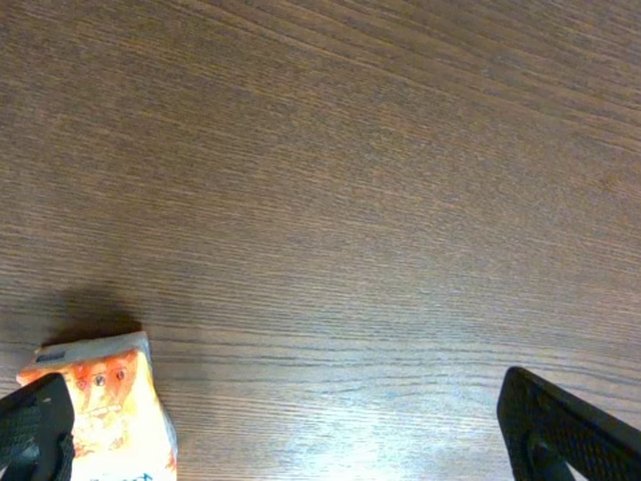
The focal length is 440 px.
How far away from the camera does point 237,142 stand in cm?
19.7

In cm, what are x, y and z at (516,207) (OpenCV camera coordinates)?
(10.9, -1.8, 25.0)

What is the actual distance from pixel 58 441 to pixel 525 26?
259mm

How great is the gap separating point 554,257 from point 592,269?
31 millimetres

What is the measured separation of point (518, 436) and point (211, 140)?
0.16 m

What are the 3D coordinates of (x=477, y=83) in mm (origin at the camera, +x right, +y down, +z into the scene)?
(79, -79, 225)

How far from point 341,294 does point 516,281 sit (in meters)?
0.11

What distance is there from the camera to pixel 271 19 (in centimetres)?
18.9

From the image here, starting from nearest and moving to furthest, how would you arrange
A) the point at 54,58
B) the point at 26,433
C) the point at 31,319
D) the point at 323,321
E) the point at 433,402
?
the point at 26,433
the point at 54,58
the point at 31,319
the point at 323,321
the point at 433,402

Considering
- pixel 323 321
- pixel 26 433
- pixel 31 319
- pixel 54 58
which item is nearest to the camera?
pixel 26 433

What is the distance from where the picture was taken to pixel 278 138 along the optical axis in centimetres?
20.2

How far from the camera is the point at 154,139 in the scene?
0.611ft

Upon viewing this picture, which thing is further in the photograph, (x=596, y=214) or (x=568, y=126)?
(x=596, y=214)

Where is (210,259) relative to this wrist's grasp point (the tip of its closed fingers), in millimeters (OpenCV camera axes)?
(-45, -25, 111)

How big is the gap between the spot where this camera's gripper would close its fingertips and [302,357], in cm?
14.2

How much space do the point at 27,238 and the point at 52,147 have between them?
42 mm

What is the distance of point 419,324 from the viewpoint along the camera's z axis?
0.25m

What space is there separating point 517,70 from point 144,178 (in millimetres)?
194

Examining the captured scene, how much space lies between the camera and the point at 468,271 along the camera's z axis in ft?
0.82

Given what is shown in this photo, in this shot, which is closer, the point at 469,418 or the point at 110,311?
the point at 110,311

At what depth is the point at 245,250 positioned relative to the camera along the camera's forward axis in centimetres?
21.0

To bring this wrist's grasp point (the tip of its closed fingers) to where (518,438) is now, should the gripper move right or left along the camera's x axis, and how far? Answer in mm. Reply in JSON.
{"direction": "right", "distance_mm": 48}

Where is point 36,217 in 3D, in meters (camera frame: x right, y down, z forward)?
(-0.124, -0.010, 0.179)

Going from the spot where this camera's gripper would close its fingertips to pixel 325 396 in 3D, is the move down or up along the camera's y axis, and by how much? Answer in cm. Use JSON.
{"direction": "down", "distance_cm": 5.3}

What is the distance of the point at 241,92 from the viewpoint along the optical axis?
192 mm

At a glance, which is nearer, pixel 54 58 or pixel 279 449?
pixel 54 58

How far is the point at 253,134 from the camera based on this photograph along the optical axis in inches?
7.80
